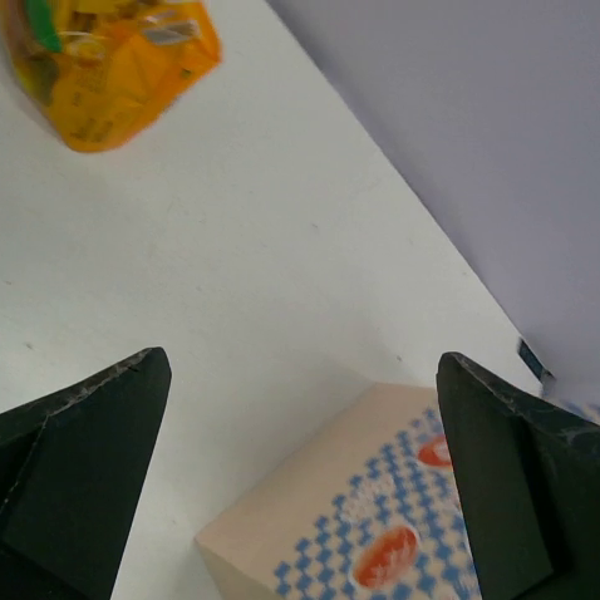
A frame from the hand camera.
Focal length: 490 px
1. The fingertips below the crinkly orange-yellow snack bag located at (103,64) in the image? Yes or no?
yes
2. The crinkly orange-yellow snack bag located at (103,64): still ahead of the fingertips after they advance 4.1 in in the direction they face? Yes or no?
yes
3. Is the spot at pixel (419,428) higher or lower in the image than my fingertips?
lower
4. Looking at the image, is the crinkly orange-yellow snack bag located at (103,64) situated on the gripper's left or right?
left
